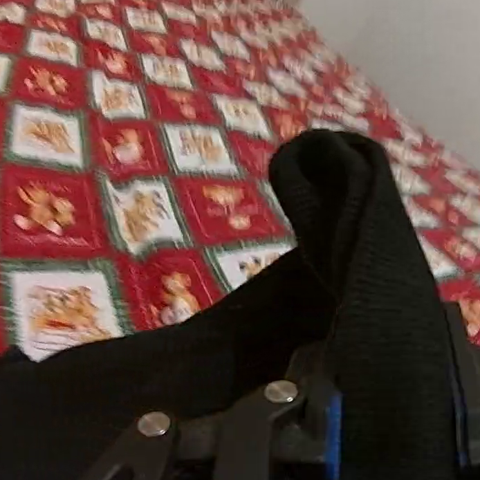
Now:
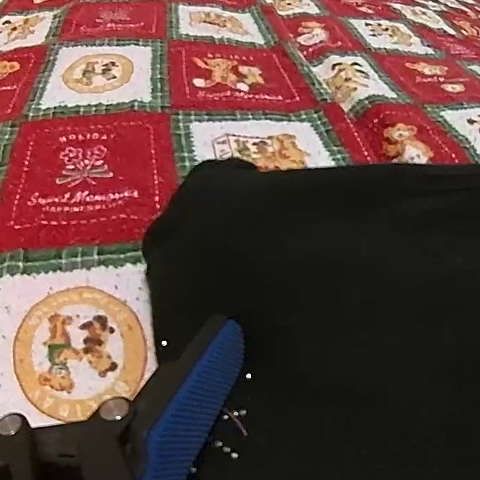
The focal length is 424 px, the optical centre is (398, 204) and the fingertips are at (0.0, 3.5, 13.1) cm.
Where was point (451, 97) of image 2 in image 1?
[233, 235]
